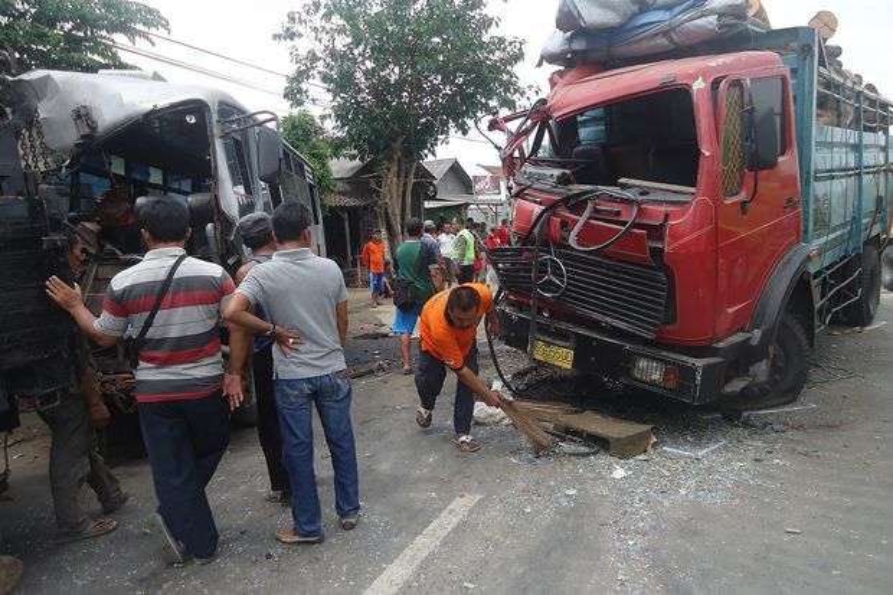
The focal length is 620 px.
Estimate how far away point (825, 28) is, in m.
5.738
